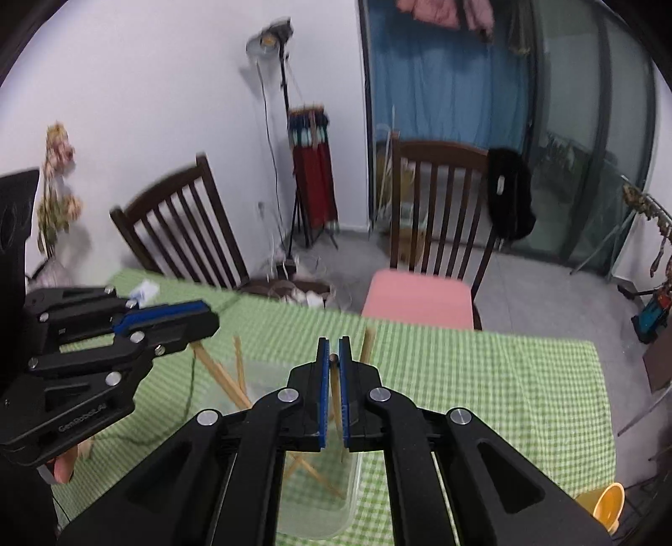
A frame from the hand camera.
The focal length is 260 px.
1. Give the depth of the spot at pixel (x=363, y=203) relative to the camera. [feet] A rough figure will do. Format: JSON
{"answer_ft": 6}
2. Could you estimate how far the spot at pixel (x=300, y=251) is from the camera (feet)? A rough figure will do. Format: JSON
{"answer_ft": 6}
3. which is deeper the spot at pixel (x=372, y=99) or the spot at pixel (x=494, y=354)
Format: JSON
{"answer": "spot at pixel (x=372, y=99)"}
